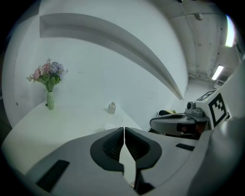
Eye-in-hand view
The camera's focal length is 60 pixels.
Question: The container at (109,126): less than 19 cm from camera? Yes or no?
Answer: No.

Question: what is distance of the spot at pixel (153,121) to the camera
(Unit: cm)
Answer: Around 12.6 cm.

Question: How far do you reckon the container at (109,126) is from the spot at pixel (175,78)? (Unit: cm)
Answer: Roughly 149.6 cm in a straight line.

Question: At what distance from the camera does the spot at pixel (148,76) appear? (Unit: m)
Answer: The spot at pixel (148,76) sits about 0.779 m away.

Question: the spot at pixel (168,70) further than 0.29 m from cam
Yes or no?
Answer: Yes.

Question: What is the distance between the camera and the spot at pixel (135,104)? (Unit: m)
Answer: Estimated at 0.816 m.

